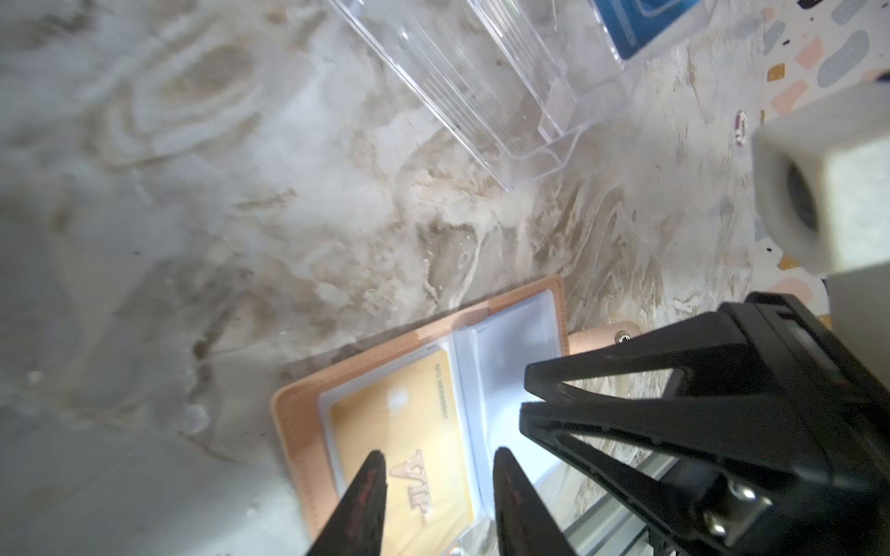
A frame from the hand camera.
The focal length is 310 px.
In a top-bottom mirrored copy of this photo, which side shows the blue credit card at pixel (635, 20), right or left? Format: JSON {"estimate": "right"}
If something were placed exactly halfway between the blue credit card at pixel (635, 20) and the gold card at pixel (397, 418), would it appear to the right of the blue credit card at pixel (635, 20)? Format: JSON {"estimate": "no"}
